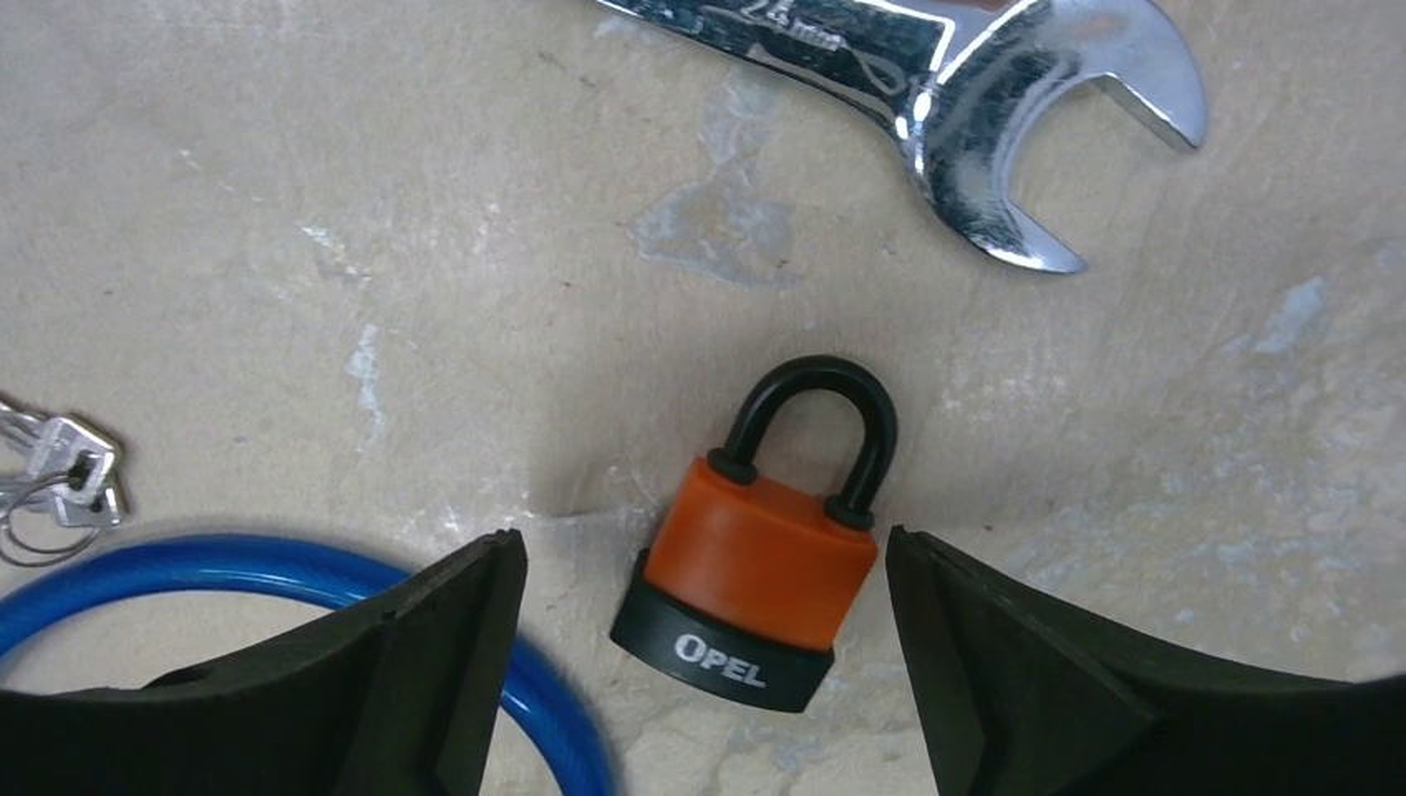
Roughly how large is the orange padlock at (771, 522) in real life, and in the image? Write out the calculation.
Real span ≈ 7.2 cm
Edges: (703, 687), (840, 359)
Span in the image = √((840 - 703)² + (687 - 359)²) = 355 px
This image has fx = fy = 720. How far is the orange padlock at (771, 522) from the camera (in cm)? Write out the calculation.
Depth = focal length · real span / span in the image = 720 · 7.2 / 355 = 14.6 cm
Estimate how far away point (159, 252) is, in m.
0.146
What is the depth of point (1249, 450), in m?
0.149
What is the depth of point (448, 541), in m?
0.167
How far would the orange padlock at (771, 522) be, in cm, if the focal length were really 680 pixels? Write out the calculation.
Depth = focal length · real span / span in the image = 680 · 7.2 / 355 = 13.8 cm
